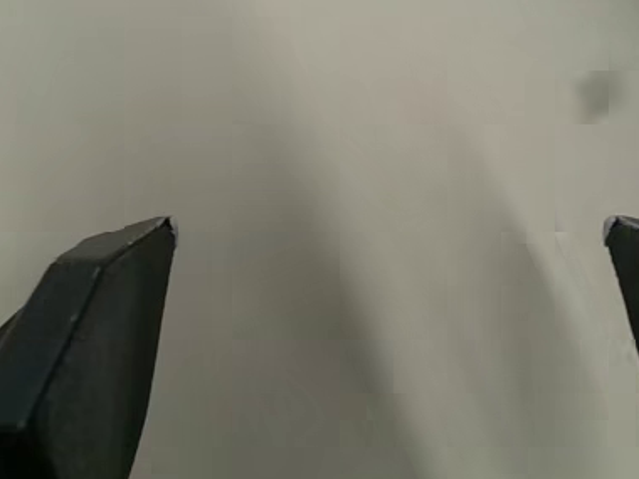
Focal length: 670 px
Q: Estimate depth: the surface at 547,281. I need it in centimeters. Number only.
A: 12.4
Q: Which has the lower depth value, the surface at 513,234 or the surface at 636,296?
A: surface at 636,296
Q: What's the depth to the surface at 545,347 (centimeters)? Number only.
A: 11.9
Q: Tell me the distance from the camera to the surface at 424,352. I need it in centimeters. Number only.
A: 11.8
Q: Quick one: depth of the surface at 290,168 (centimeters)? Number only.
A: 12.8
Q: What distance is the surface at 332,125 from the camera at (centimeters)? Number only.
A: 13.2
